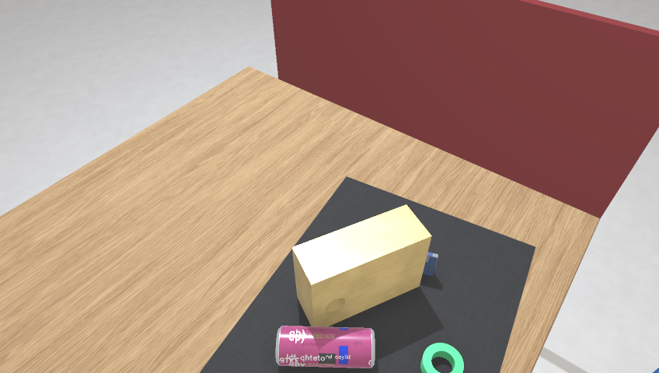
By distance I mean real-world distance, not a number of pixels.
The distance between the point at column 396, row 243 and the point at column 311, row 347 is 18.2cm.
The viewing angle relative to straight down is 45 degrees.
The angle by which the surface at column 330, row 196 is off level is 5 degrees.
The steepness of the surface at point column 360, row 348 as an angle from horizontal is 28 degrees.
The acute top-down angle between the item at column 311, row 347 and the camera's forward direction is 88 degrees.
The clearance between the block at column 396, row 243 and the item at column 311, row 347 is 0.7cm.
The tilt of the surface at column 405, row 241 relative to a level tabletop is 1 degree.
